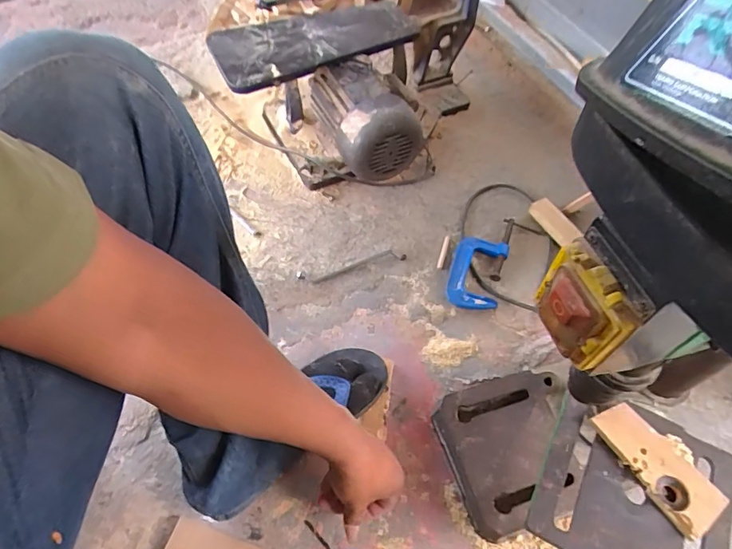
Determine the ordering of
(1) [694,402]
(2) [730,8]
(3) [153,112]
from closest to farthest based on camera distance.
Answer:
(2) [730,8], (3) [153,112], (1) [694,402]

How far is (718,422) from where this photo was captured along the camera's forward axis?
63.5cm

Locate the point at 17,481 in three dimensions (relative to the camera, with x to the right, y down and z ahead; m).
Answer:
(-0.230, 0.137, 0.309)

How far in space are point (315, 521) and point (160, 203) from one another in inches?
17.12

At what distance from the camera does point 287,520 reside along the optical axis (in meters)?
0.58

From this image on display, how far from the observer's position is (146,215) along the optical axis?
1.123 feet

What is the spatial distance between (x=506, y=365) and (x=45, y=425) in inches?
21.89

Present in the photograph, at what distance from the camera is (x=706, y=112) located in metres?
0.14

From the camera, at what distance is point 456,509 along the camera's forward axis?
584 millimetres

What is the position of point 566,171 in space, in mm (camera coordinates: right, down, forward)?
(386, -199, 898)

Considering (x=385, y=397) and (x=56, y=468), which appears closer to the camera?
(x=56, y=468)

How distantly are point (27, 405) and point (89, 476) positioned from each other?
0.320 feet

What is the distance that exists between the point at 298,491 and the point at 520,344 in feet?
1.23

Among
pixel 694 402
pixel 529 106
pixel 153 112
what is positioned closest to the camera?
pixel 153 112

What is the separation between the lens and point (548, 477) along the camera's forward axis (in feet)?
1.43

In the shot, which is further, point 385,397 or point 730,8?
point 385,397

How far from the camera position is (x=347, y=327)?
2.391 ft

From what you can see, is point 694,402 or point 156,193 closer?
point 156,193

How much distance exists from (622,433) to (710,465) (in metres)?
0.09

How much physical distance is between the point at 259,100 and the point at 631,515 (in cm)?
96.3

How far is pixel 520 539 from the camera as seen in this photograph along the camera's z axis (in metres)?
0.56

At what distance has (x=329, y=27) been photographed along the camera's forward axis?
857 mm

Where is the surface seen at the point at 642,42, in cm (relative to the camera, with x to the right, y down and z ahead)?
(10.0, -8.4, 16.9)
